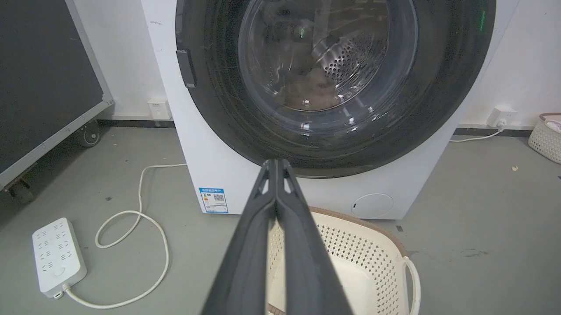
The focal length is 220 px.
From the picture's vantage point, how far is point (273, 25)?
0.381 m

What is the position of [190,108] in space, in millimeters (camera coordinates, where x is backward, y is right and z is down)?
(-444, -184, -92)

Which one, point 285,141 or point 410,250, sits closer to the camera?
point 285,141

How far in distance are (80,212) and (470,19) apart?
1109 millimetres

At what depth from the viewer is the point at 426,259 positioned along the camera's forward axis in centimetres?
57.5

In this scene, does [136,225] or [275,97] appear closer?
[275,97]

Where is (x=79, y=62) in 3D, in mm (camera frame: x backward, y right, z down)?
(-854, -833, -381)

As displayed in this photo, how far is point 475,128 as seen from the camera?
3.382ft

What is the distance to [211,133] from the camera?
19.00 inches

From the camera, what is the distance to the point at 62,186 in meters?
0.802

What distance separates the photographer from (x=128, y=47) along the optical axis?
0.904 metres

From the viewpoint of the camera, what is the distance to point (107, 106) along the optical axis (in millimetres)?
1018

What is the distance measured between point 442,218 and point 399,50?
0.594 metres

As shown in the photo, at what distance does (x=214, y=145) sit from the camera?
0.502 meters

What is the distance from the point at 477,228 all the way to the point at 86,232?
4.031 ft

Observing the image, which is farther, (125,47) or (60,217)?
(125,47)

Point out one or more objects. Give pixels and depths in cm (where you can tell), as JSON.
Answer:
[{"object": "glass", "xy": [332, 70]}, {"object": "black wheeled case", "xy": [44, 87], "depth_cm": 72.0}]

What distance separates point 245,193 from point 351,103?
14.14 inches
